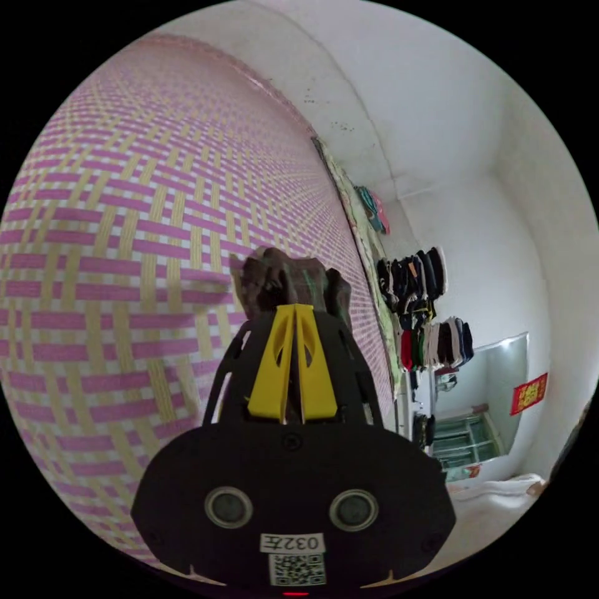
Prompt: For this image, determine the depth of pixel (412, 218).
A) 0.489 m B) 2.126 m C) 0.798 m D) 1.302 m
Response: B

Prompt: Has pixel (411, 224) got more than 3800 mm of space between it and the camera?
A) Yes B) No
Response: B

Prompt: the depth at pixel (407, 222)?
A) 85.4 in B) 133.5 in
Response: A

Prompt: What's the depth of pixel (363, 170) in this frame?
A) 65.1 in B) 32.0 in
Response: A

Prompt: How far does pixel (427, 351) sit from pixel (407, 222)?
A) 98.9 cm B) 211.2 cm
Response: B

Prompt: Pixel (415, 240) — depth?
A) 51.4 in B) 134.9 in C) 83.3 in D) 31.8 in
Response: C

